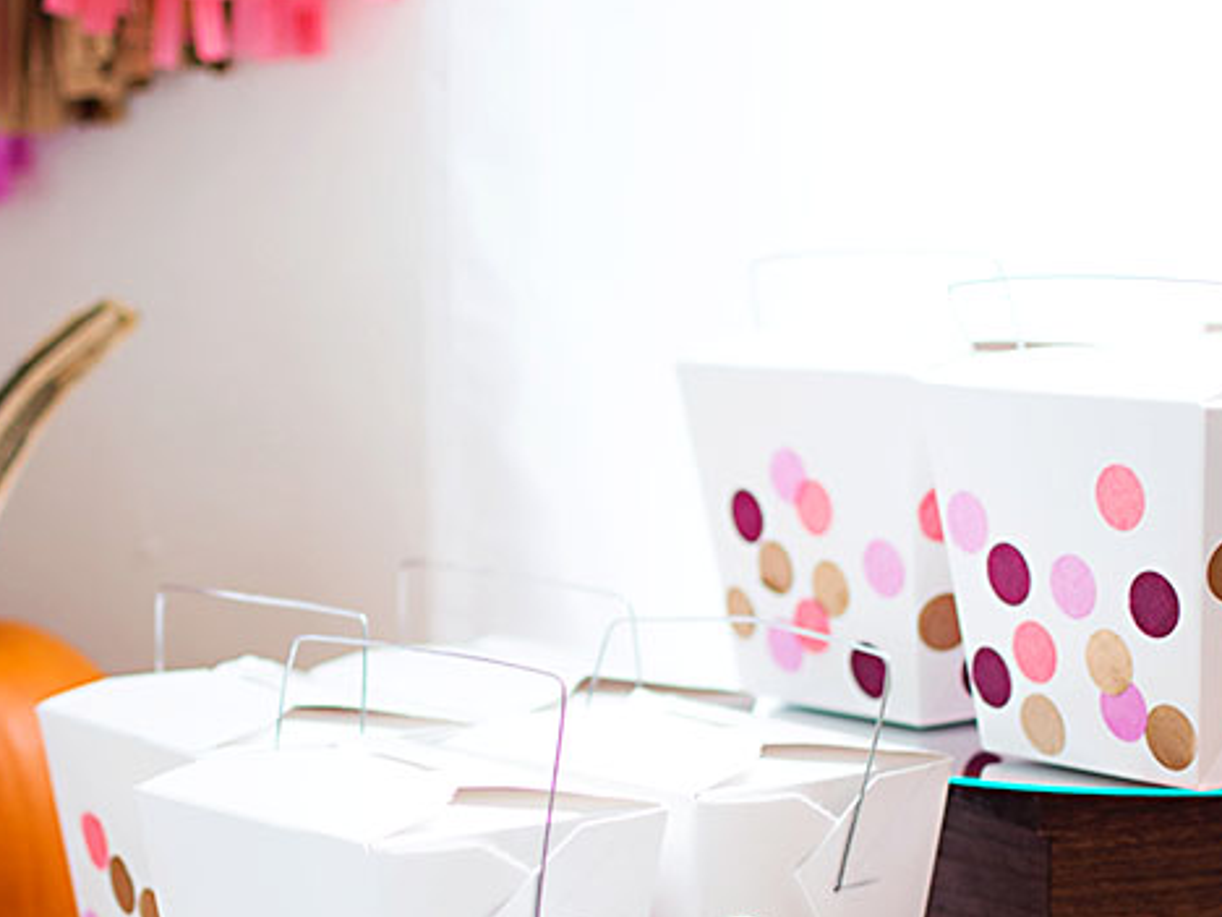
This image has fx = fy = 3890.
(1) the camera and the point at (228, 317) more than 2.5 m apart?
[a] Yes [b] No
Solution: b
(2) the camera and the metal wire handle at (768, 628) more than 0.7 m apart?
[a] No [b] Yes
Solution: b
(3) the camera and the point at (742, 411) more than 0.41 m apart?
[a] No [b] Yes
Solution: b
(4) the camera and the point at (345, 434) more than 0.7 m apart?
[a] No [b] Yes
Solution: b
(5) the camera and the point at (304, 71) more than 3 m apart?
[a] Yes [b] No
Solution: b
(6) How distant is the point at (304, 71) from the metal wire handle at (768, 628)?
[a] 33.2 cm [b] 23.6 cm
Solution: a
